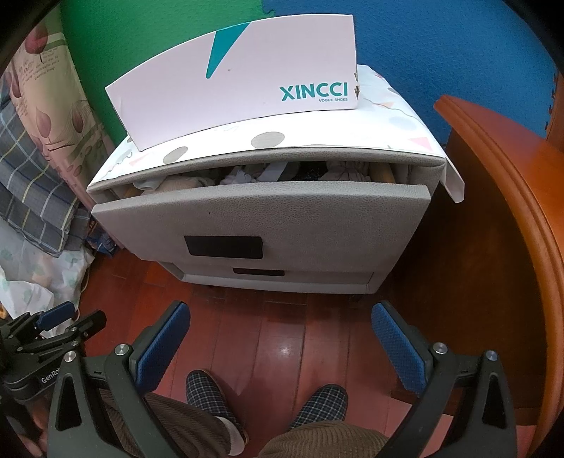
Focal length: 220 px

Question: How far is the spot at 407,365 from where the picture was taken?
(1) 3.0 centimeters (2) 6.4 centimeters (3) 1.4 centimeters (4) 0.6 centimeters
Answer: 2

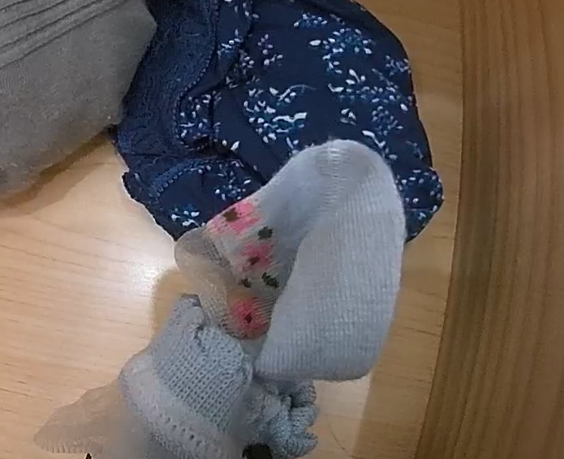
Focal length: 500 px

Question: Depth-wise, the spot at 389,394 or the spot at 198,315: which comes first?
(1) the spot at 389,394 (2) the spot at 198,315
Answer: 2

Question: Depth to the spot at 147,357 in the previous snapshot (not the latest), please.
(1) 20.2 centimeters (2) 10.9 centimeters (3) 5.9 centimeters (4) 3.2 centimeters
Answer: 3

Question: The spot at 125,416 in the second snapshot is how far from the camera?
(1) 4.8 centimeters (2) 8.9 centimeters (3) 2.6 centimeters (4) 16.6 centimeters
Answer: 2

